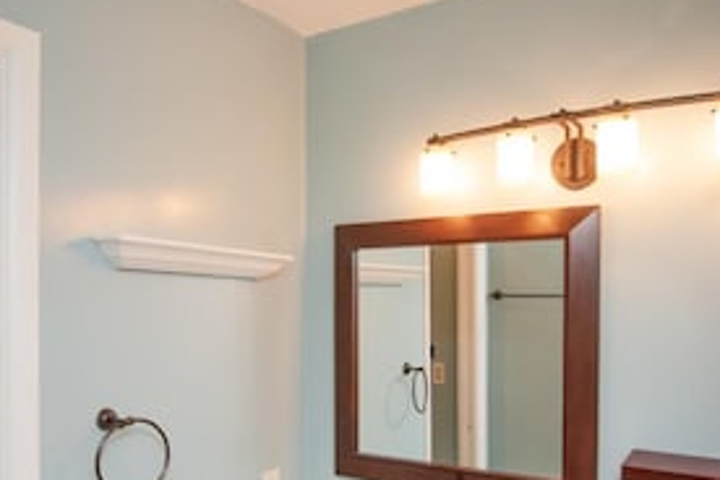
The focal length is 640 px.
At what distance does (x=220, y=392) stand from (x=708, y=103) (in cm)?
139

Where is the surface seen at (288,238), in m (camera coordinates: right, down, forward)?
(-0.23, 0.01, 1.99)

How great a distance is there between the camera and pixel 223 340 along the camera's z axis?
1724mm

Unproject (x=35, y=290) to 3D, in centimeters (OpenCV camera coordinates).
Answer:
(-66, 11, 128)

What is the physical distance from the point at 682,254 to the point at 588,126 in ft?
1.26

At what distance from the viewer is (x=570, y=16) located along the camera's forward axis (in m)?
1.72

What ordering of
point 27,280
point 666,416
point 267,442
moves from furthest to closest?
point 267,442 → point 666,416 → point 27,280

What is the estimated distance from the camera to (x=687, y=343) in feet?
4.89

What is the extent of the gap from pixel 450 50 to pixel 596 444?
1.13 meters

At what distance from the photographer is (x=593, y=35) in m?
1.68

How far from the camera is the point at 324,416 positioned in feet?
6.41

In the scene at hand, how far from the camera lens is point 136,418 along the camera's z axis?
1463 mm

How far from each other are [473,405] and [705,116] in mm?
895

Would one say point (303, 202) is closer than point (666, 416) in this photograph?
No

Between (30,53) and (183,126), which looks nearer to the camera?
(30,53)

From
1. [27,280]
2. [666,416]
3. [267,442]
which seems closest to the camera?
[27,280]

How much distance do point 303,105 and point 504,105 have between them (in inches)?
25.8

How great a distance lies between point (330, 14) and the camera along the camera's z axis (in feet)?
6.52

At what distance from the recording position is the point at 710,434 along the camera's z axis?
4.72 feet

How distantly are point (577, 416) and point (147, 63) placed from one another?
136 cm

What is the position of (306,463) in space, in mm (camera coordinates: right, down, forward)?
(-174, 723, 1972)

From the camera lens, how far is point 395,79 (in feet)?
6.41
